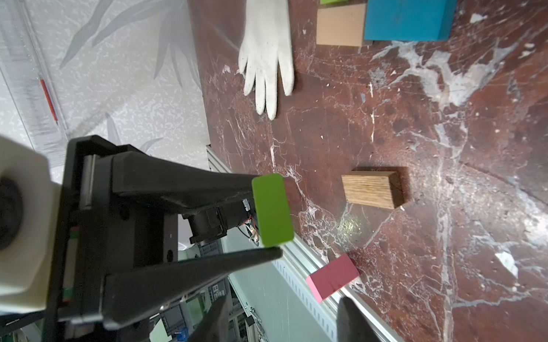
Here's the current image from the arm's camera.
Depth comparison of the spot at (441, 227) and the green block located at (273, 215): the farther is the spot at (441, 227).
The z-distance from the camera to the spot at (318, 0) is 25.0 centimeters.
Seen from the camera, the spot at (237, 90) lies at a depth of 48.9 centimeters.
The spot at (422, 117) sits 19.0 centimeters from the camera.
